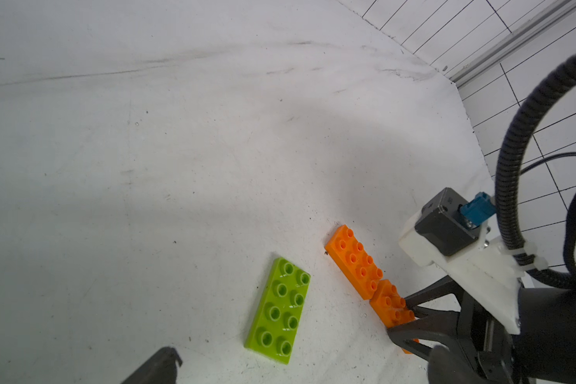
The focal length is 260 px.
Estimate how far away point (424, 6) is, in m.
0.503
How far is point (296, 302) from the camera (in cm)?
19.9
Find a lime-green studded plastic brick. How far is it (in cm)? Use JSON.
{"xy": [272, 334], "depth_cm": 17.4}
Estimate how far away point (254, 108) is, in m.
0.249
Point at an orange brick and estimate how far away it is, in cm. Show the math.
Location: (355, 263)
Edges: (334, 234), (376, 289)
Apparent size = √((376 - 334)² + (289 - 234)²) = 69 px
Real size ≈ 6.5 cm
Depth = focal length × real size / apparent size = 260 × 6.5 / 69 = 24.5 cm
